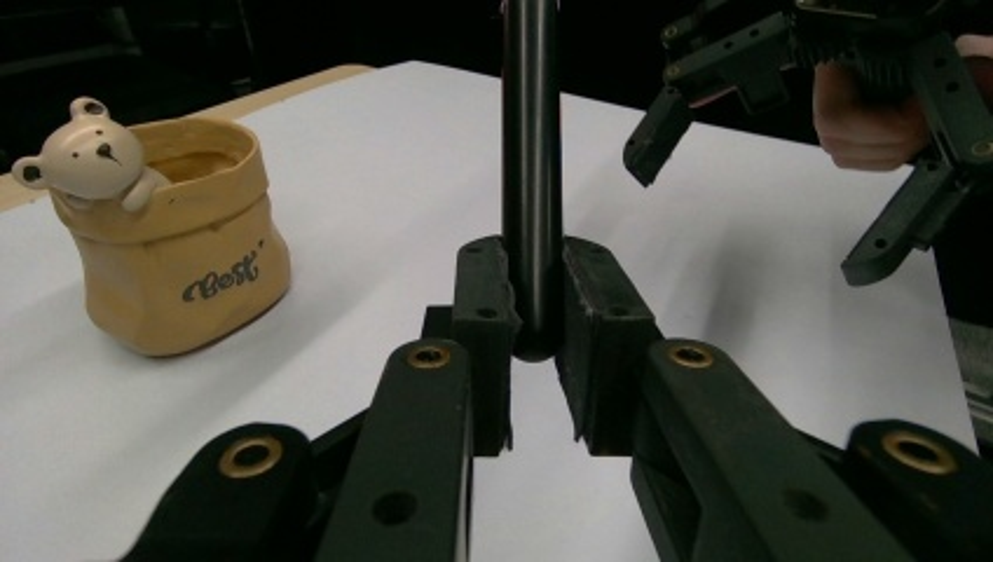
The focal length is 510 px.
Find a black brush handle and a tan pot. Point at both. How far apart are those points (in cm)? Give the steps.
Black brush handle: pixel (530, 151), depth ≈ 9.5 cm
Tan pot: pixel (176, 256), depth ≈ 19.6 cm
Difference in the image plane ≈ 13.2 cm
Depth difference = 19.6 − 9.5 = 10.1 cm
Distance = √(difference in the image plane² + depth difference²) = √(13.2² + 10.1²) = 16.6 cm
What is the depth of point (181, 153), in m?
0.237
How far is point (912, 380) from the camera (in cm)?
23.6
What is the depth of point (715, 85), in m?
0.220
